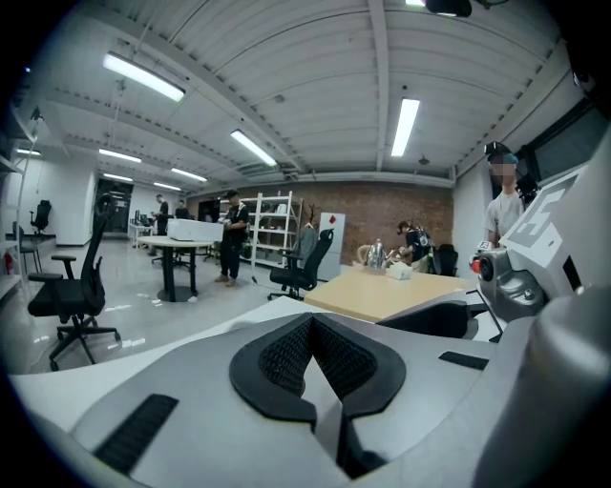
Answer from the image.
Who's farther from the camera here, the point at x=187, y=283 or the point at x=265, y=156?
Answer:
the point at x=265, y=156
How much farther off is the point at x=441, y=216 than the point at x=421, y=133?
Answer:
approximately 0.96 m
Is it the case that the point at x=295, y=114 lies farther from the camera than the point at x=357, y=285? (yes/no)
Answer:
yes
